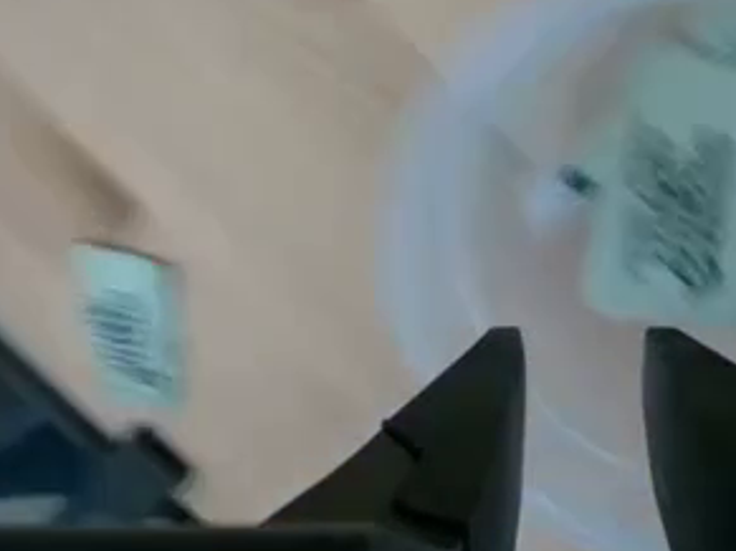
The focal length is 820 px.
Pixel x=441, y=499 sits 6 cm from the camera.
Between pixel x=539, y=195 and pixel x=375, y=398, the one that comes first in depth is pixel x=539, y=195.
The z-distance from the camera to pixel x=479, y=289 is 19 cm.
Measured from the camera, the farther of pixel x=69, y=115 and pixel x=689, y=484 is pixel x=69, y=115.
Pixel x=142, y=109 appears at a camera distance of 21 cm.
